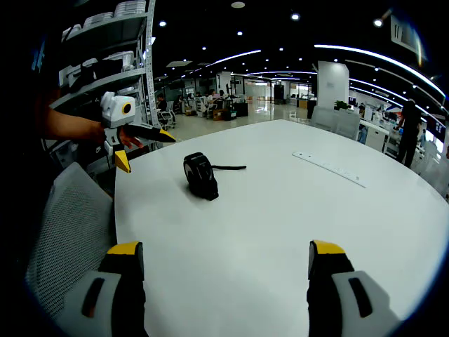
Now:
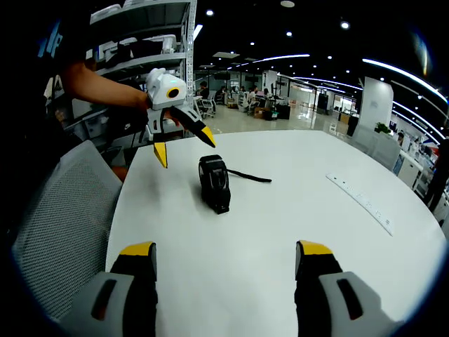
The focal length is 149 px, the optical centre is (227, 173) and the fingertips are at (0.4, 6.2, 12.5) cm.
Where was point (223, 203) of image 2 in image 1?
[213, 190]
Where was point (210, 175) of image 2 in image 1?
[197, 168]
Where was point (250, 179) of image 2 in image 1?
[227, 169]
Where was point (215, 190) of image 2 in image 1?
[203, 180]
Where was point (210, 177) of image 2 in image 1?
[198, 170]
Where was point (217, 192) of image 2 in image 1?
[205, 181]
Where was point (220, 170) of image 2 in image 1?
[205, 162]
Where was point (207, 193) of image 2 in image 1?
[196, 185]
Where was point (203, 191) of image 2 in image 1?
[191, 185]
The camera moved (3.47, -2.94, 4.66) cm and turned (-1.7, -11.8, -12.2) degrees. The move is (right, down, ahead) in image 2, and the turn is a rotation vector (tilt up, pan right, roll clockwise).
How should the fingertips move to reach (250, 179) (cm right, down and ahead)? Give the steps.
In image 1: (227, 169)
Lens distortion: small
With the camera's turn undone = (227, 169) rotated by (1.7, 11.8, 12.2) degrees = (259, 168)
Disparity in y = 168 - 179 = -11 px
Pixels from centre = 168 - 173 = -5 px
Depth = (focal length * move down - pixels from centre * move ahead) / disparity = (149 * (-2.94) - (-5) * 4.66) / (-11) = (-438.06 - (-23.3)) / (-11) = -414.76 / (-11) = 37.7 cm
Right of the camera = (x - centre x) * depth / focal length = (250 - 227) * 37.7 / 149 = 5.8 cm
Down from the camera = (y - centre y) * depth / focal length = (179 - 173) * 37.7 / 149 = 1.5 cm
From the fingertips = (right, down, depth) - fingertips = (5.8, 1.5, 37.7) - (0.4, 6.2, 12.5) = (5.4, -4.7, 25.2) cm
Between the fingers? no
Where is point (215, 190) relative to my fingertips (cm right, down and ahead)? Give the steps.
In image 1: (203, 180)
Lens distortion: small
With the camera's turn undone = (203, 180) rotated by (1.7, 11.8, 12.2) degrees = (233, 174)
Disparity in x = 233 - 215 = 18 px
Pixels from centre = 233 - 227 = 6 px
Depth = (focal length * move right - pixels from centre * move ahead) / disparity = (149 * 3.47 - 6 * 4.66) / 18 = (517.03 - 27.96) / 18 = 489.07 / 18 = 27.2 cm
Right of the camera = (x - centre x) * depth / focal length = (215 - 227) * 27.2 / 149 = -2.2 cm
Down from the camera = (y - centre y) * depth / focal length = (190 - 173) * 27.2 / 149 = 3.1 cm
From the fingertips = (right, down, depth) - fingertips = (-2.2, 3.1, 27.2) - (0.4, 6.2, 12.5) = (-2.6, -3.1, 14.7) cm
Between the fingers? no
